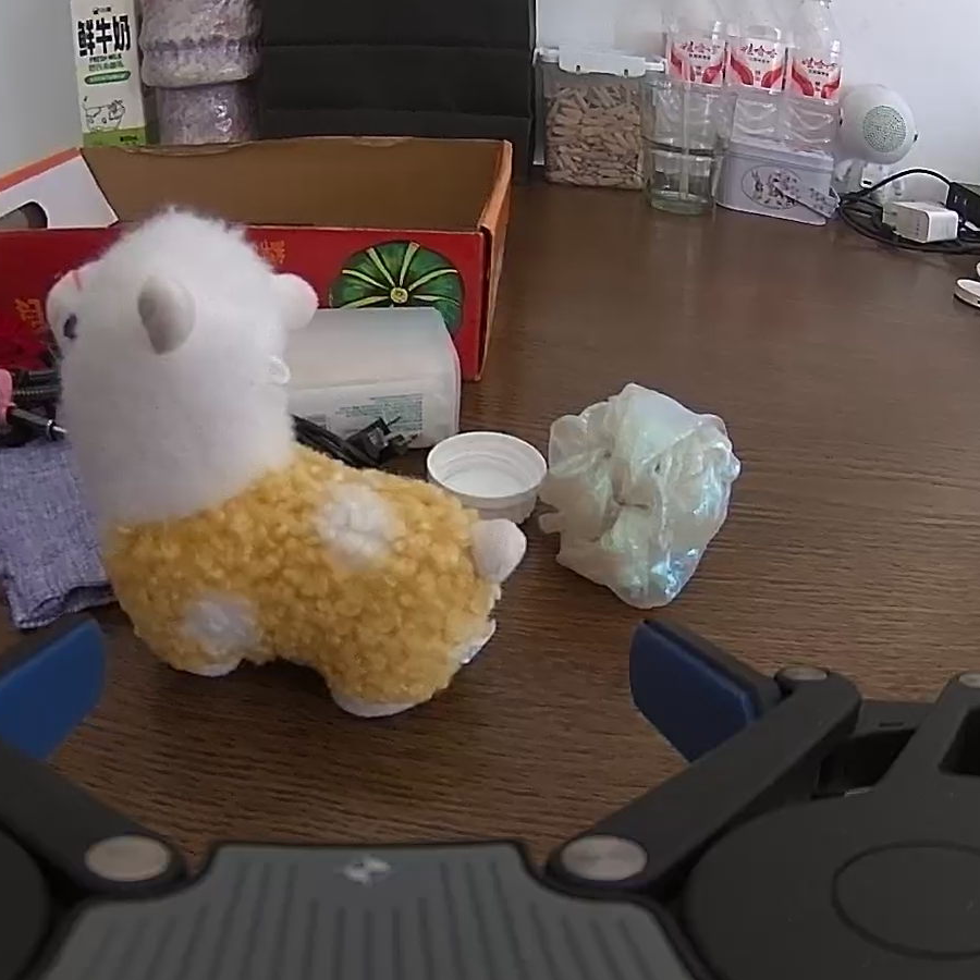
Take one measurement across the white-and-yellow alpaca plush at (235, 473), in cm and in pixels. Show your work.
Actual span ≈ 13.9 cm
Opposite edges: (65, 278), (429, 697)
Span in the image = √((429 - 65)² + (697 - 278)²) = 555 px
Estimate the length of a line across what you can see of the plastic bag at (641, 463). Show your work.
Actual span ≈ 6.1 cm
Opposite edges: (591, 580), (670, 397)
Span in the image = √((670 - 591)² + (580 - 397)²) = 199 px
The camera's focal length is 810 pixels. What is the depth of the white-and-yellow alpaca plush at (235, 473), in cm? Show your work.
Depth = focal length · actual span / span in the image = 810 · 13.9 / 555 = 20.3 cm
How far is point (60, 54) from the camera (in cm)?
87.8
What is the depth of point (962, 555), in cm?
24.6
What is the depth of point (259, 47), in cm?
75.5
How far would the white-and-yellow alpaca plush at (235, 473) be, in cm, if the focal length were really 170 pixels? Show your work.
Depth = focal length · actual span / span in the image = 170 · 13.9 / 555 = 4.3 cm
